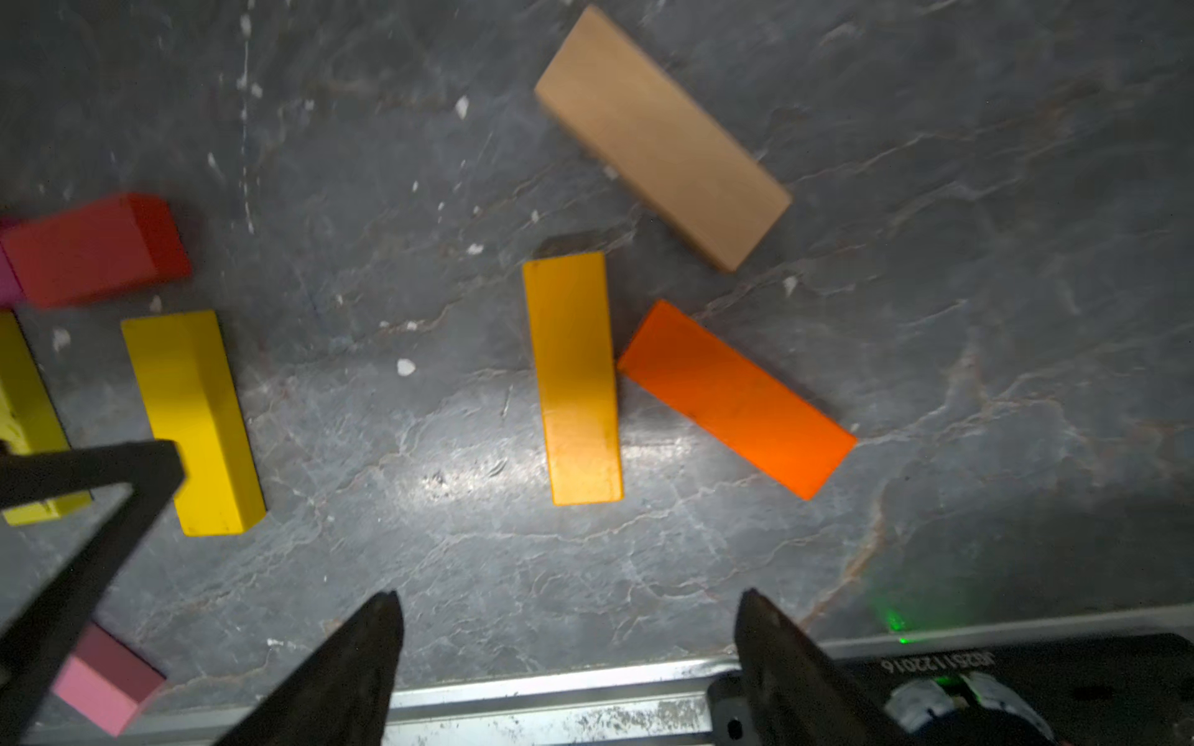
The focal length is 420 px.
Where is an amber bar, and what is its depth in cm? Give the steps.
Location: (576, 381)
Endpoints: (562, 256), (587, 504)
Apparent span = √((587 - 562)² + (504 - 256)²) = 249 px
Actual span ≈ 9.1 cm
Depth = focal length × actual span / apparent span = 420 × 9.1 / 249 = 15.3 cm
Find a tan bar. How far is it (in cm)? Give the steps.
Location: (660, 135)
Endpoints: (561, 47), (761, 240)
Apparent span = √((761 - 561)² + (240 - 47)²) = 278 px
Actual span ≈ 9.0 cm
Depth = focal length × actual span / apparent span = 420 × 9.0 / 278 = 13.6 cm
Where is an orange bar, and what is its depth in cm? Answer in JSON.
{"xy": [735, 396], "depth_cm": 15.7}
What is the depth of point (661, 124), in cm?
14.0
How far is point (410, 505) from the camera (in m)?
0.19
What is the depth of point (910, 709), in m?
0.18
